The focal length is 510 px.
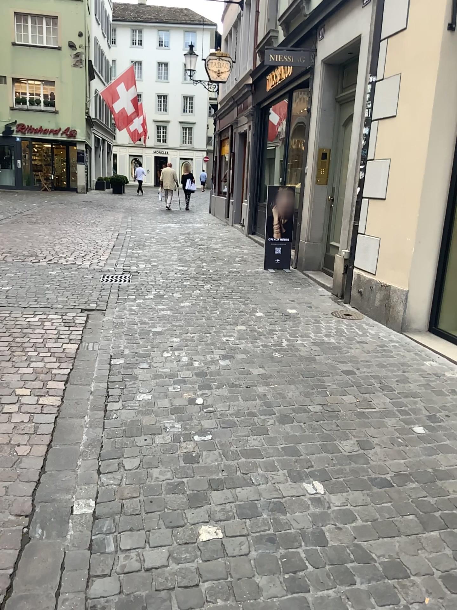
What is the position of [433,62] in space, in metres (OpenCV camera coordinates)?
(1.68, -1.93, 4.14)

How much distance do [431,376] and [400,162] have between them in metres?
2.06

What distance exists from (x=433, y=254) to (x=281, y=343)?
158 cm

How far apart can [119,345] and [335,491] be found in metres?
2.24

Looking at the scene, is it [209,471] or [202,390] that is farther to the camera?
[202,390]

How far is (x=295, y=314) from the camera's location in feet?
16.3

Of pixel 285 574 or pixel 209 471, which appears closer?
pixel 285 574

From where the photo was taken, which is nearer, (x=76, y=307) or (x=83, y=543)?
(x=83, y=543)

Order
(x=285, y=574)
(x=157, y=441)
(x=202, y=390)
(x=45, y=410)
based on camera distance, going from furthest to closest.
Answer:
(x=202, y=390), (x=45, y=410), (x=157, y=441), (x=285, y=574)

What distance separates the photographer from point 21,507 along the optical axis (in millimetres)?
2068

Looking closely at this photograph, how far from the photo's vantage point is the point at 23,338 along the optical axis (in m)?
4.00

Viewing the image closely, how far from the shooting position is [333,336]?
4430mm

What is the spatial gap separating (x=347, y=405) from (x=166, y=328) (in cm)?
184

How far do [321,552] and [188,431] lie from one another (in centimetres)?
107

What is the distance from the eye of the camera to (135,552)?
6.14 feet

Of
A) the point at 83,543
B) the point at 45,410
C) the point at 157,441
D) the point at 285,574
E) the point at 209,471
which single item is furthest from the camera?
the point at 45,410

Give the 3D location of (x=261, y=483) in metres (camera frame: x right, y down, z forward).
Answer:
(0.16, 0.85, 2.32)

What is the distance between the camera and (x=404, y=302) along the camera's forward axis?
15.0 ft

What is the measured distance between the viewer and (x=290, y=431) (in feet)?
9.25

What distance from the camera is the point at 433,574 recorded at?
1820 millimetres

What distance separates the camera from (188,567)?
181cm

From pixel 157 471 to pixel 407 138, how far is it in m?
3.67

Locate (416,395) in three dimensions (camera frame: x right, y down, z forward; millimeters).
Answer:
(1236, 636, 3318)
